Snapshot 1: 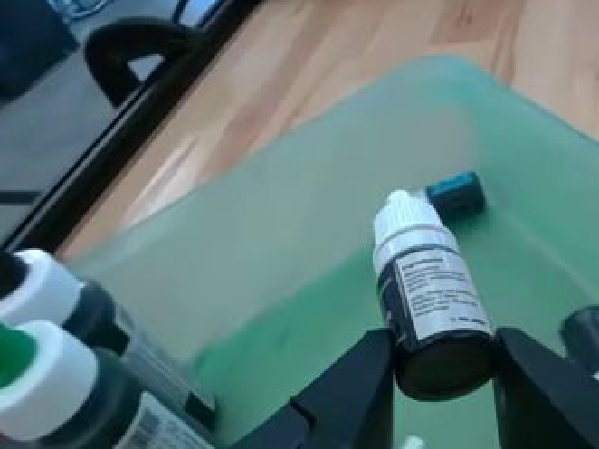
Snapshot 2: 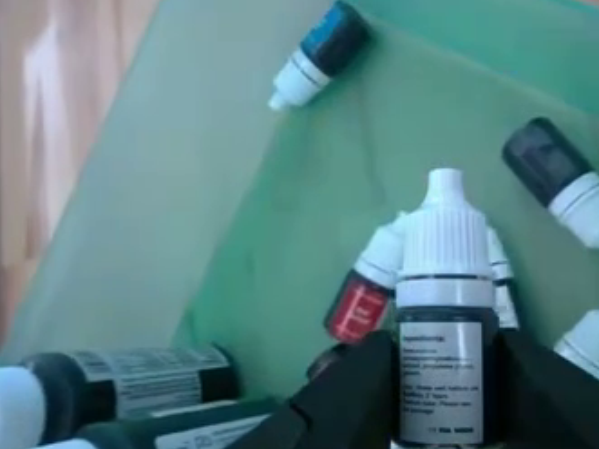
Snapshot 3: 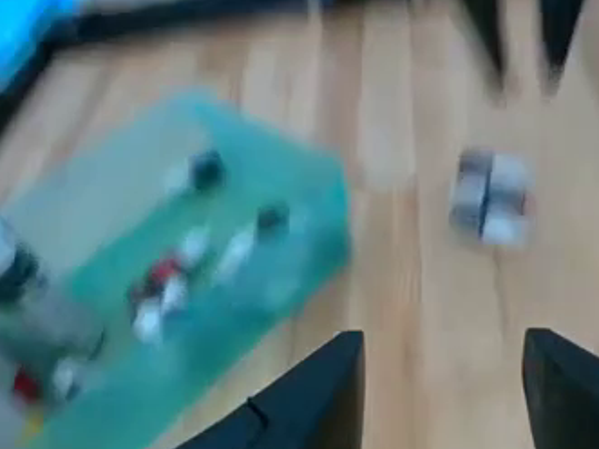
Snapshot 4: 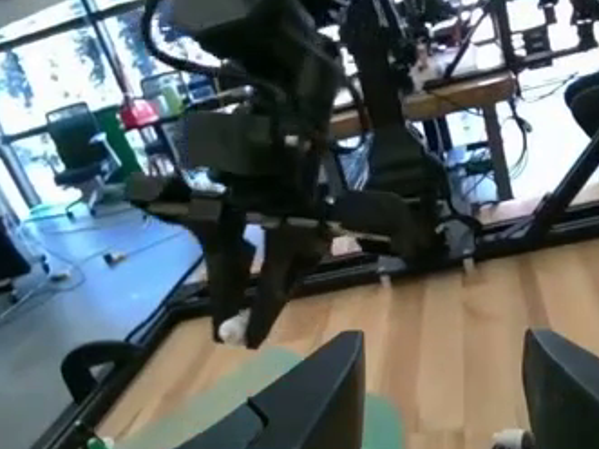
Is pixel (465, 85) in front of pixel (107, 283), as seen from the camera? Yes
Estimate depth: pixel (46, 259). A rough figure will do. 4.49 metres from the camera.
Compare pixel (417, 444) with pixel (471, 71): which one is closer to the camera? Pixel (417, 444), it seems.
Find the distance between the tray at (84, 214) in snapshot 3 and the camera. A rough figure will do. Around 0.44 metres.
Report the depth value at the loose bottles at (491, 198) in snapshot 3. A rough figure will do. The camera is 0.36 metres from the loose bottles at (491, 198) in snapshot 3.
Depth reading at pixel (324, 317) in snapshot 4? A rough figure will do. 0.72 metres from the camera.
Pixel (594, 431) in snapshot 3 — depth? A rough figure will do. Roughly 0.07 metres from the viewpoint.
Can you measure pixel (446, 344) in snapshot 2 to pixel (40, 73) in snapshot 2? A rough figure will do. I get 0.33 metres.
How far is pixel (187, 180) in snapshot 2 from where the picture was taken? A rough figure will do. Its depth is about 0.24 metres.
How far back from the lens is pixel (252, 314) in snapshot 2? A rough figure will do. Depth: 0.25 metres.
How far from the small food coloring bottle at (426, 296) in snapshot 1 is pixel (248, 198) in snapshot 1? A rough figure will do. It comes to 0.15 metres.
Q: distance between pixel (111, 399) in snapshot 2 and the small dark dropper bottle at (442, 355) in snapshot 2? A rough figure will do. About 0.13 metres, straight-line.
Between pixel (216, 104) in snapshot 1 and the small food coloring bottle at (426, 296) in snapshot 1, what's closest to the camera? I'd say the small food coloring bottle at (426, 296) in snapshot 1.
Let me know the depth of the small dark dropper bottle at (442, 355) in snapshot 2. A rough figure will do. 0.09 metres, roughly.
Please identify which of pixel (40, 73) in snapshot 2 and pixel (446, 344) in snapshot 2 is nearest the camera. The nearer one is pixel (446, 344) in snapshot 2.
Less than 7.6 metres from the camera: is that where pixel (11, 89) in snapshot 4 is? Yes
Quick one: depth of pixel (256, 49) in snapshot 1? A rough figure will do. That's 0.47 metres.
